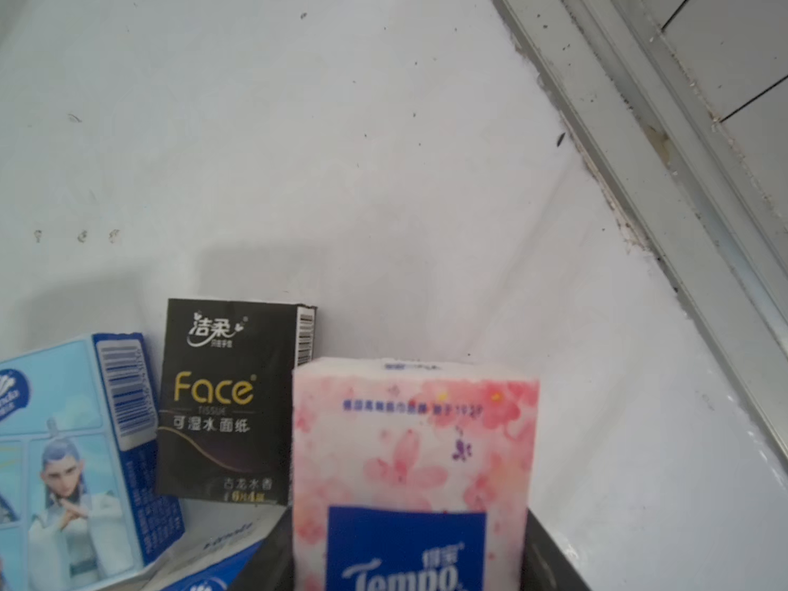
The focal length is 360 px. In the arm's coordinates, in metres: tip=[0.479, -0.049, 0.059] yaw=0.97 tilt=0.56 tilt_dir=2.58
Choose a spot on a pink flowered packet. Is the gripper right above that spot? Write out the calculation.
Pink flowered packet: at (409, 442)
Where the gripper would land: (411, 522)
Error right in the picture: about 0.001 m
Error up in the picture: about 0.026 m
Picture right, in the arm's axes = (cos(yaw), sin(yaw)) = (cos(0.97), sin(0.97)) = (0.565, 0.825)
Picture up, in the arm's axes = (-sin(yaw), cos(yaw)) = (-0.825, 0.565)
Move = error right * picture right + error up * picture up = 0.001 * (0.565, 0.825) + 0.026 * (-0.825, 0.565) = (-0.021, 0.016) m
Goal = tip + move = (0.479, -0.049) + (-0.021, 0.016) = (0.458, -0.033) m
Distance to move = sqrt((-0.021)^2 + 0.016^2) = 0.026 m
Lined up (within 0.02 m)? 0.026 >= 0.02, so no
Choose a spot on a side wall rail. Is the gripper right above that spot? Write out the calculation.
Side wall rail: at (712, 265)
Where the gripper would land: (411, 522)
Error right in the picture: about 0.118 m
Error up in the picture: about 0.075 m
Picture right, in the arm's axes = (cos(yaw), sin(yaw)) = (cos(0.97), sin(0.97)) = (0.565, 0.825)
Picture up, in the arm's axes = (-sin(yaw), cos(yaw)) = (-0.825, 0.565)
Move = error right * picture right + error up * picture up = 0.118 * (0.565, 0.825) + 0.075 * (-0.825, 0.565) = (0.005, 0.140) m
Goal = tip + move = (0.479, -0.049) + (0.005, 0.140) = (0.484, 0.091) m
Distance to move = sqrt(0.005^2 + 0.140^2) = 0.140 m
Lined up (within 0.02 m)? 0.140 >= 0.02, so no
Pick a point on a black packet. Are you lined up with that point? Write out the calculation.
Black packet: at (229, 397)
Where the gripper would land: (411, 522)
Error right in the picture: about -0.059 m
Error up in the picture: about 0.028 m
Picture right, in the arm's axes = (cos(yaw), sin(yaw)) = (cos(0.97), sin(0.97)) = (0.565, 0.825)
Picture up, in the arm's axes = (-sin(yaw), cos(yaw)) = (-0.825, 0.565)
Move = error right * picture right + error up * picture up = -0.059 * (0.565, 0.825) + 0.028 * (-0.825, 0.565) = (-0.056, -0.033) m
Goal = tip + move = (0.479, -0.049) + (-0.056, -0.033) = (0.423, -0.082) m
Distance to move = sqrt((-0.056)^2 + (-0.033)^2) = 0.065 m
Lined up (within 0.02 m)? 0.065 >= 0.02, so no
